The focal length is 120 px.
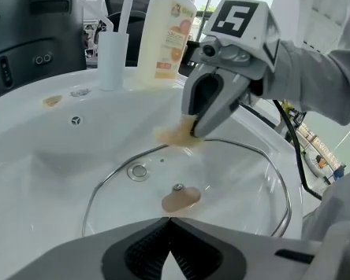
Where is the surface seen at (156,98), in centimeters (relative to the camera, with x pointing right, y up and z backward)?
(-4.7, 10.8, -30.3)

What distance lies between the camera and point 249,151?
24.8cm

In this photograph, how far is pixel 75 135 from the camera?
0.192 metres

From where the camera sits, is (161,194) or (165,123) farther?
(165,123)

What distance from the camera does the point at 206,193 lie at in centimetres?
24.3

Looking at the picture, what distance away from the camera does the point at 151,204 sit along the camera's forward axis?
218 mm

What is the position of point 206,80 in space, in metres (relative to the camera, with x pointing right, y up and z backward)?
(0.047, 0.092, -0.174)

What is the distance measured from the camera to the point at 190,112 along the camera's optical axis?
17.6 centimetres

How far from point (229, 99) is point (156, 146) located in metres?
0.243

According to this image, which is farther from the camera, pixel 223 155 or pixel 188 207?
pixel 223 155

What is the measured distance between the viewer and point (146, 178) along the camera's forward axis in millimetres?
272

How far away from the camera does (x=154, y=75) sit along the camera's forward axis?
0.899 ft

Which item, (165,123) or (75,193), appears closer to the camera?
(75,193)

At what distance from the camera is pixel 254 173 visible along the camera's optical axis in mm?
221

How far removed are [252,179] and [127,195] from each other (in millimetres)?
269

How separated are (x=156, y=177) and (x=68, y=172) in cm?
20.1

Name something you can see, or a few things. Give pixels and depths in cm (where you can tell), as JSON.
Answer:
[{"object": "soap bottle", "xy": [169, 34]}, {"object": "white cup", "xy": [112, 57], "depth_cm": 18.9}, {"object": "knob", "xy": [179, 187], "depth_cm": 18.8}]

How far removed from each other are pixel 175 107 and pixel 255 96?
0.762 feet
